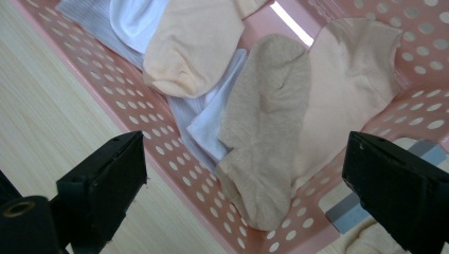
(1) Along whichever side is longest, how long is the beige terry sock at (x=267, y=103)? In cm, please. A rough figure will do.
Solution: 16
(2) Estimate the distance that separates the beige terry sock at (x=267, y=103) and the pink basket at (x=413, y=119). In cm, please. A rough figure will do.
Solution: 11
